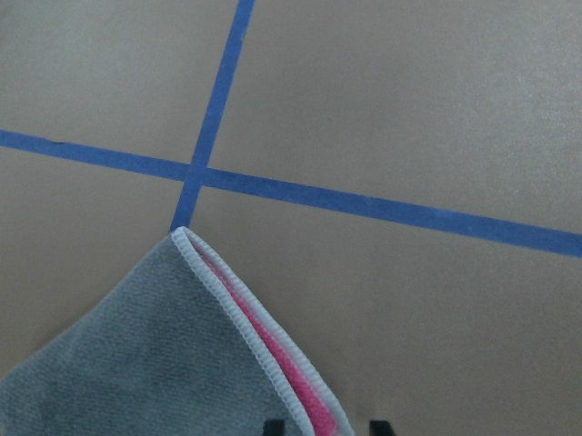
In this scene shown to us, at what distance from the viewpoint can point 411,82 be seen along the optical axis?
21.1 cm

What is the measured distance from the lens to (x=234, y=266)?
0.206 meters

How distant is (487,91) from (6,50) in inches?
11.67

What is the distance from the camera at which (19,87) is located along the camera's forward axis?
26.5 cm

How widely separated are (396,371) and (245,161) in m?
0.124

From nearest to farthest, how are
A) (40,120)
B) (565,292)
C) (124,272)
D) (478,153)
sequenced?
(565,292)
(478,153)
(124,272)
(40,120)

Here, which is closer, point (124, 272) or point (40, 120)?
point (124, 272)

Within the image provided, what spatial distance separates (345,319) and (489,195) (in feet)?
0.282

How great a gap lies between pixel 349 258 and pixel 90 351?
0.126 m

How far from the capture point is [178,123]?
0.233 metres

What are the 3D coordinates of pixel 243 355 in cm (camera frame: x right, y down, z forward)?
(-2.0, 5.9, 17.9)

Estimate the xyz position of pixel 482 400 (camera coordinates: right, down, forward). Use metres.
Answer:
(0.078, 0.075, 0.171)

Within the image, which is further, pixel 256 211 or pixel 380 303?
pixel 256 211

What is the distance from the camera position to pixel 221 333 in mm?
182

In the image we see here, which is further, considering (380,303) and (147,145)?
(147,145)

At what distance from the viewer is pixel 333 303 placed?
0.630ft

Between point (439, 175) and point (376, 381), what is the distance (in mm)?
97

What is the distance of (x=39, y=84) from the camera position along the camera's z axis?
0.861ft

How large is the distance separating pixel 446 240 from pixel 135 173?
0.543 ft

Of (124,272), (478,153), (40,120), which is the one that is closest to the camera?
(478,153)

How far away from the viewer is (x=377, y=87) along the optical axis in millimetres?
214

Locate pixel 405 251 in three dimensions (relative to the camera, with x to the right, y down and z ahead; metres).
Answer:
(0.052, 0.016, 0.191)

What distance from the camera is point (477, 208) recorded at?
0.189 meters
